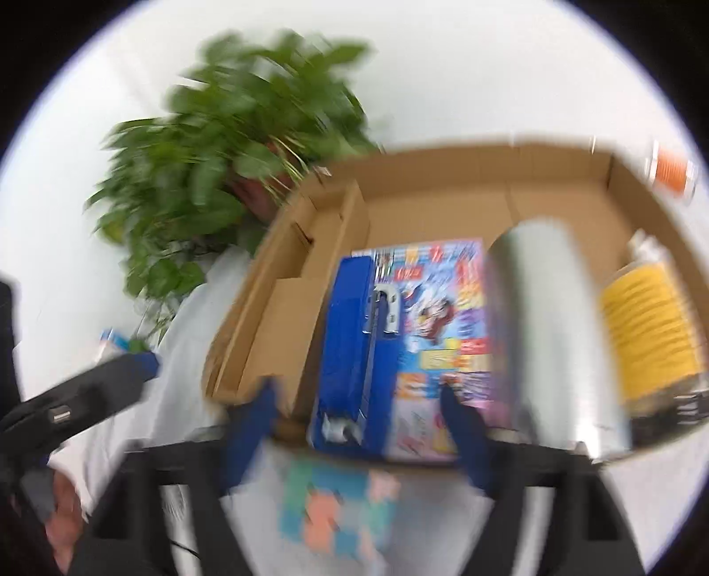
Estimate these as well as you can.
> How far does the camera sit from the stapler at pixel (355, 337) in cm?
Along the camera's viewing axis, the stapler at pixel (355, 337) is 18.0 cm out.
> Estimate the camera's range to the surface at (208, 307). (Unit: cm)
The z-distance from the camera to the surface at (208, 307) is 37.5 cm.
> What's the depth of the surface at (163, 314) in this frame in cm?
The surface at (163, 314) is at a depth of 41.1 cm.
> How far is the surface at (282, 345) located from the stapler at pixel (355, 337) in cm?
Between the surface at (282, 345) and the stapler at pixel (355, 337), the distance is 7.0 cm.
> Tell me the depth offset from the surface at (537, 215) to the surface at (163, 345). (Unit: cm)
Taking the surface at (537, 215) as the reference, the surface at (163, 345) is farther away by 9.1 cm.
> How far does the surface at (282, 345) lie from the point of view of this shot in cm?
The surface at (282, 345) appears at a camera distance of 21.6 cm.
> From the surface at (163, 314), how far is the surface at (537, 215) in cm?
The surface at (537, 215) lies at a distance from the surface at (163, 314) of about 61.1 cm.
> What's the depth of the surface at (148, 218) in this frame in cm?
The distance between the lens and the surface at (148, 218) is 38.0 cm.
